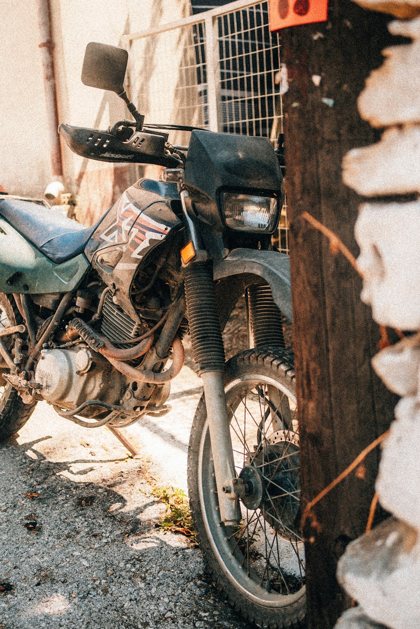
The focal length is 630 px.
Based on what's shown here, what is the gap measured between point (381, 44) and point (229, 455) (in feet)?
4.62

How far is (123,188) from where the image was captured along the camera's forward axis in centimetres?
662

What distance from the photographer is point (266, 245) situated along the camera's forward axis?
2.45 meters

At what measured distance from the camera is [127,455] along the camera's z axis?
3.79 metres

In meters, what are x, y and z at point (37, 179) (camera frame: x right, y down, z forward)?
(-2.13, -1.67, 7.77)

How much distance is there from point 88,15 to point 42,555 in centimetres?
592

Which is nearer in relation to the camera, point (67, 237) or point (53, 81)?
point (67, 237)

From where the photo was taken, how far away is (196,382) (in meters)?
5.35

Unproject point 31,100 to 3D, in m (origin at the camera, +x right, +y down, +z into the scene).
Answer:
(-2.16, -2.61, 7.65)

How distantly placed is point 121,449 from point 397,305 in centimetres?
296

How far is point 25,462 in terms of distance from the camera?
3697 millimetres

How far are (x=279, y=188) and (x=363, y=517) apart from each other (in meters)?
1.33

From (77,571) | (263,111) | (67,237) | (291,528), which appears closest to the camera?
(291,528)

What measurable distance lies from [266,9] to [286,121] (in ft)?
14.7

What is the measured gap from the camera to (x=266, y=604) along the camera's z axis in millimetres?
2178

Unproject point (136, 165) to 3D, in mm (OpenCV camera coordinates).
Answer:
(-768, -1569, 6609)

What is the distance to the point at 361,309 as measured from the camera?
1.40 m

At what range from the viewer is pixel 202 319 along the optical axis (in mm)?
2318

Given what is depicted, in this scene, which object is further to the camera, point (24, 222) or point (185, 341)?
point (185, 341)

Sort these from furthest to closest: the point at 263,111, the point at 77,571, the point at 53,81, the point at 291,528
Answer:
the point at 53,81
the point at 263,111
the point at 77,571
the point at 291,528

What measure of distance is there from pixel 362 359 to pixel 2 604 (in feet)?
5.89

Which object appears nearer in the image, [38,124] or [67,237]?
[67,237]

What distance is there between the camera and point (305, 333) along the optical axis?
4.91 feet
